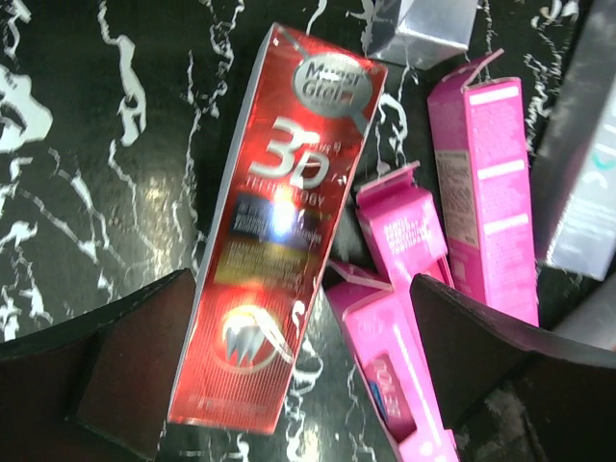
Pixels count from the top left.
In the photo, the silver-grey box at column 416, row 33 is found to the right of the gripper.
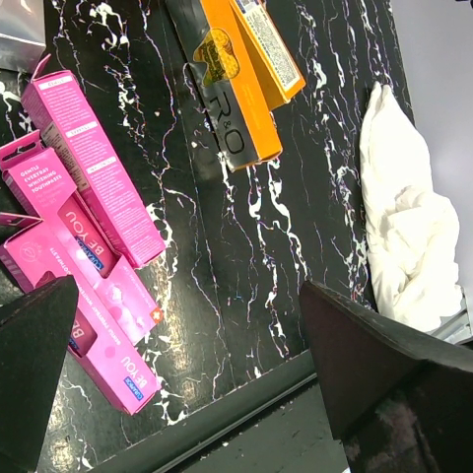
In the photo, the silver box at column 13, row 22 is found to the left of the gripper.
